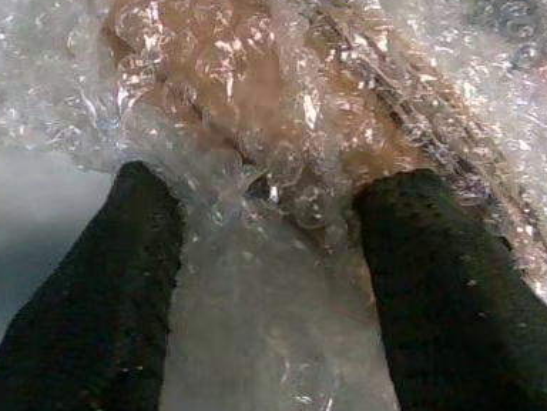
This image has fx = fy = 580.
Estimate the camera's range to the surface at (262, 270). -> Roughly 9.5 cm from the viewpoint.
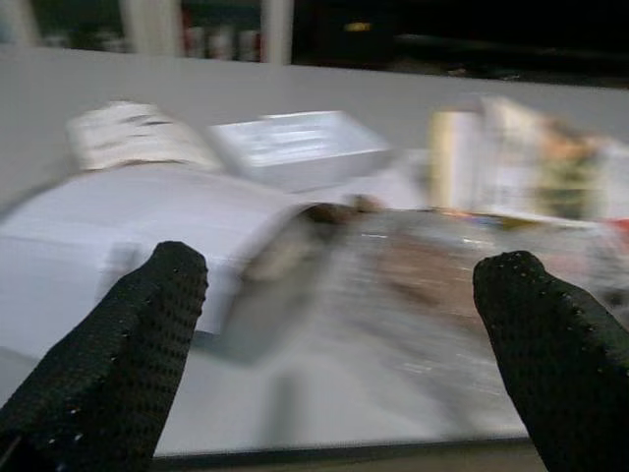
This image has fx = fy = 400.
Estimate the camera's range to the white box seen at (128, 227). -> Roughly 17.5 cm from the viewpoint.
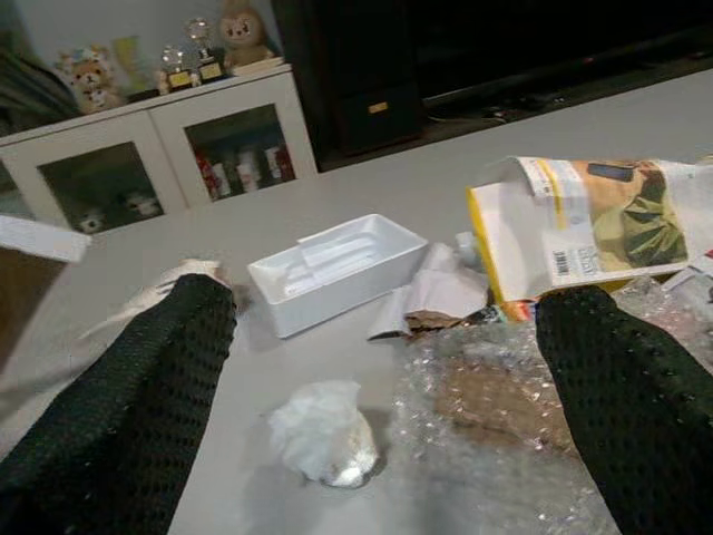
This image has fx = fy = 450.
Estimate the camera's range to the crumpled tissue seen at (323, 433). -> Roughly 21.9 cm from the viewpoint.
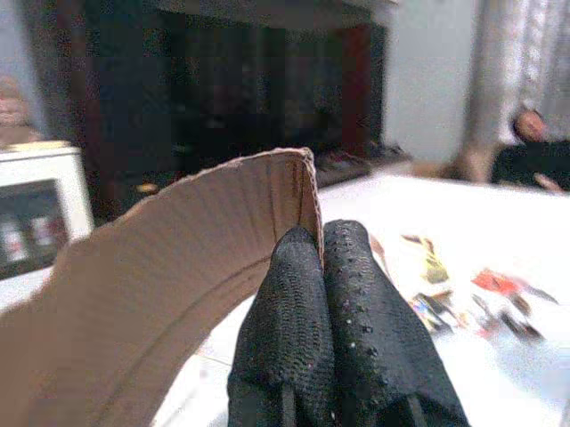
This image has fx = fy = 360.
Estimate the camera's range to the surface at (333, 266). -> Roughly 7.5 cm from the viewpoint.
